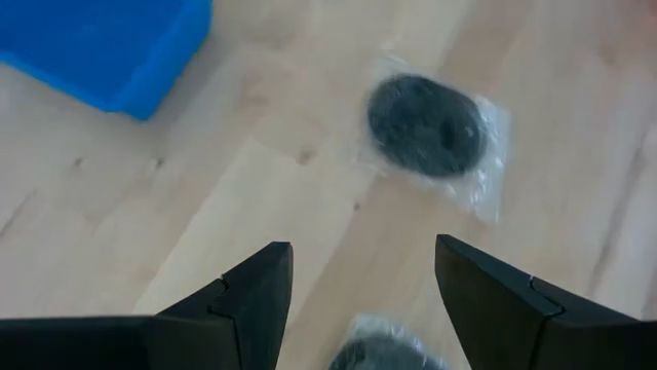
I need to know: is the surface at column 216, row 149 over 10 centimetres from the camera? (Y/N) -> Y.
From where this photo was taken, how far away is the surface at column 320, row 267? (in centimetres) Round it. Write numbers in words. -> Twenty-three centimetres.
Using depth, how far is the surface at column 216, row 149 from the surface at column 508, row 103? (in centimetres) Round it. Write numbers in words. -> Twenty-four centimetres.
The surface at column 508, row 103 is how far from the camera? (in centimetres) Round it. Write numbers in words. -> Twenty-seven centimetres.
